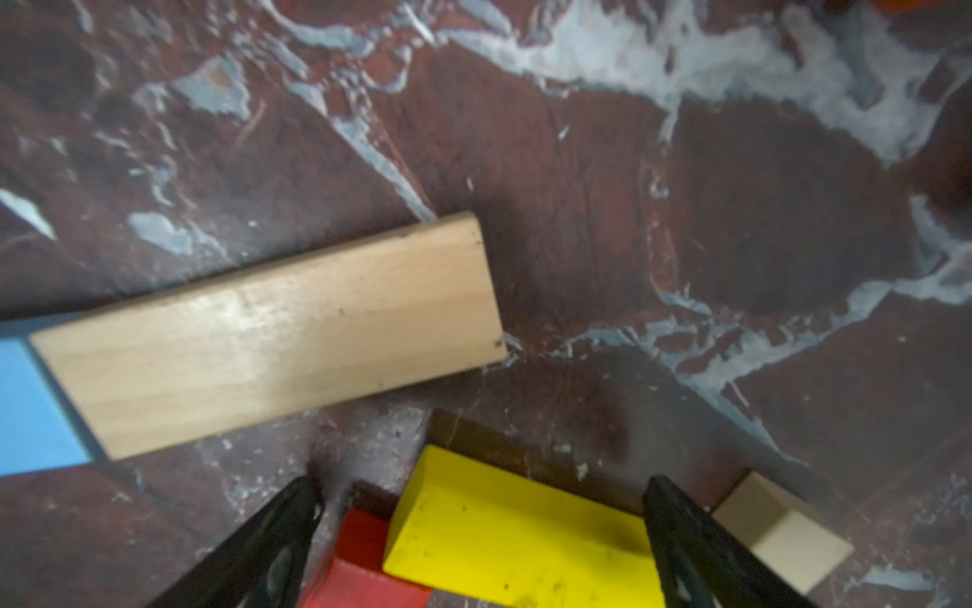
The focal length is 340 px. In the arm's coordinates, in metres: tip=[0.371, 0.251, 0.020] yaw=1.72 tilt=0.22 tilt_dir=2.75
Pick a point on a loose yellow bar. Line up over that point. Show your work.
Loose yellow bar: at (520, 536)
Where the gripper would land: (480, 493)
Gap right in the picture: about 0.009 m
Gap up in the picture: about -0.006 m
Picture right, in the arm's axes = (cos(yaw), sin(yaw)) = (cos(1.72), sin(1.72)) = (-0.149, 0.989)
Picture up, in the arm's axes = (-sin(yaw), cos(yaw)) = (-0.989, -0.149)
Move = gap right * picture right + gap up * picture up = 0.009 * (-0.149, 0.989) + (-0.006) * (-0.989, -0.149) = (0.005, 0.010) m
Goal = tip + move = (0.371, 0.251) + (0.005, 0.010) = (0.376, 0.261) m
Length of the move = sqrt(0.005^2 + 0.010^2) = 0.011 m
Lined up before moving (within 0.02 m)? 0.011 < 0.02, so yes
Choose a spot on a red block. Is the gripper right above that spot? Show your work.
Red block: at (364, 573)
Where the gripper would land: (480, 493)
Gap right in the picture: about -0.032 m
Gap up in the picture: about -0.014 m
Picture right, in the arm's axes = (cos(yaw), sin(yaw)) = (cos(1.72), sin(1.72)) = (-0.149, 0.989)
Picture up, in the arm's axes = (-sin(yaw), cos(yaw)) = (-0.989, -0.149)
Move = gap right * picture right + gap up * picture up = -0.032 * (-0.149, 0.989) + (-0.014) * (-0.989, -0.149) = (0.019, -0.030) m
Goal = tip + move = (0.371, 0.251) + (0.019, -0.030) = (0.390, 0.221) m
Length of the move = sqrt(0.019^2 + (-0.030)^2) = 0.036 m
Lined up (within 0.02 m)? 0.036 >= 0.02, so no
